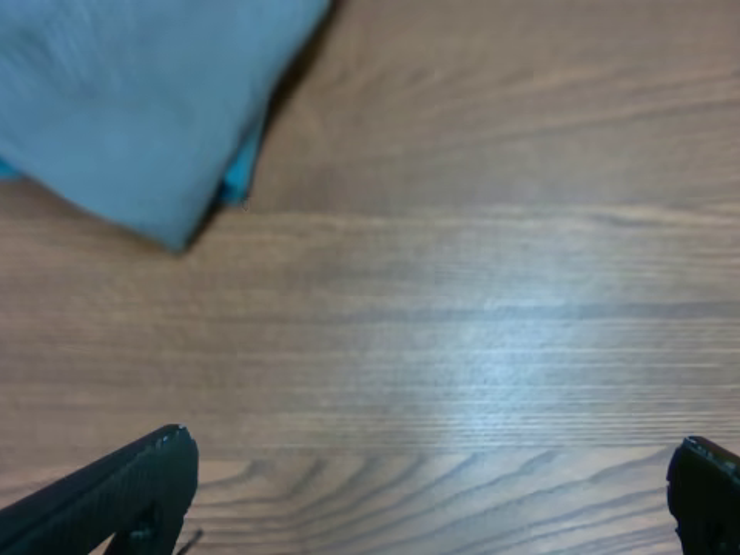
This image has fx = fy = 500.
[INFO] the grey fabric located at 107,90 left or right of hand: Left
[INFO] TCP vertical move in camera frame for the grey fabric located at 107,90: Up
